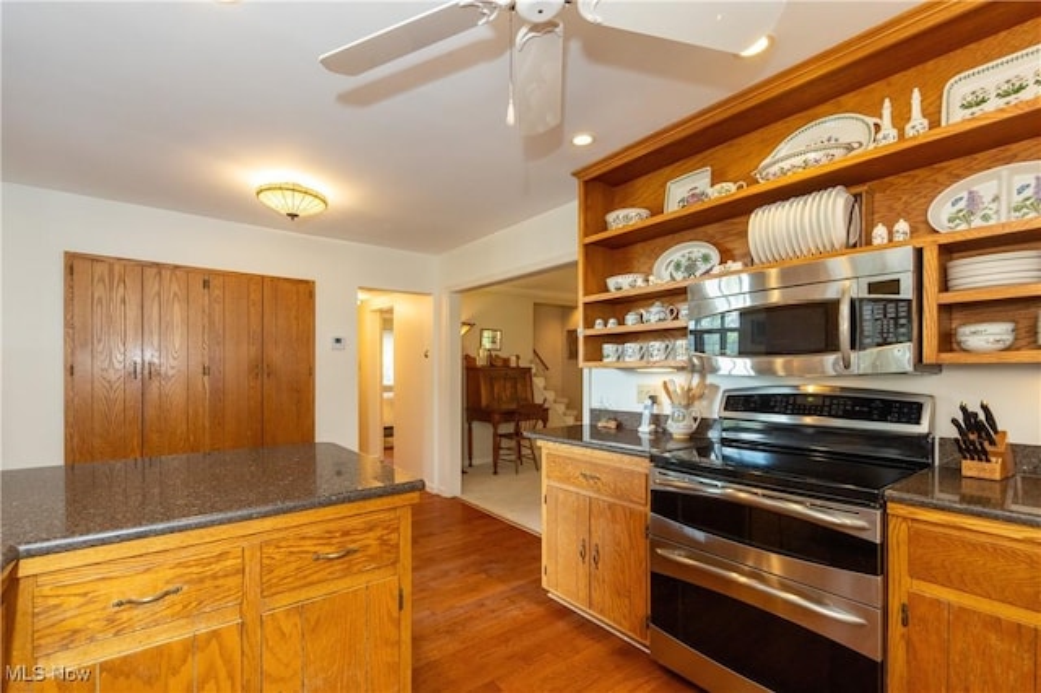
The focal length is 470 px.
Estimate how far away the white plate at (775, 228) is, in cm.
202.5
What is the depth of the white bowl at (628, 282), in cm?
263.6
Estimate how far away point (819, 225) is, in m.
1.883
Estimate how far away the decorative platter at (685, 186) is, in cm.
250.6
